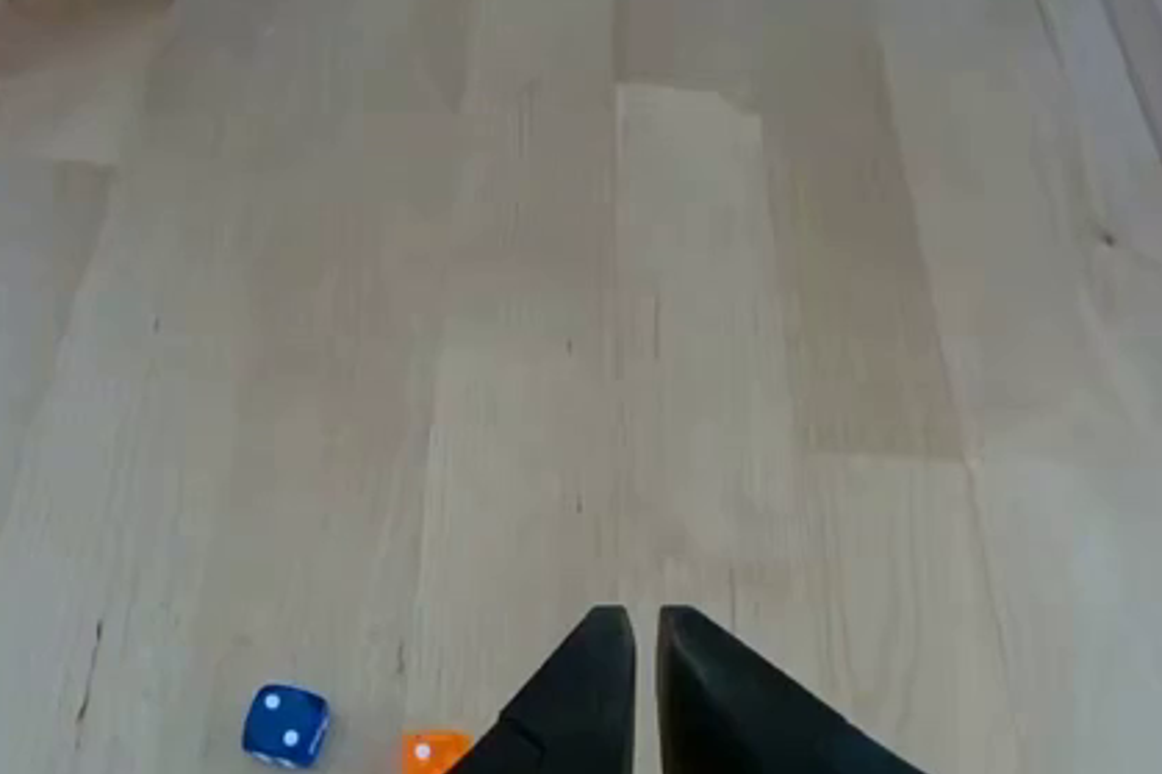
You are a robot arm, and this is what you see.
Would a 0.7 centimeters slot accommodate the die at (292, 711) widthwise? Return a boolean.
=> false
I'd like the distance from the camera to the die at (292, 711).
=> It's roughly 19.1 centimeters from the lens.
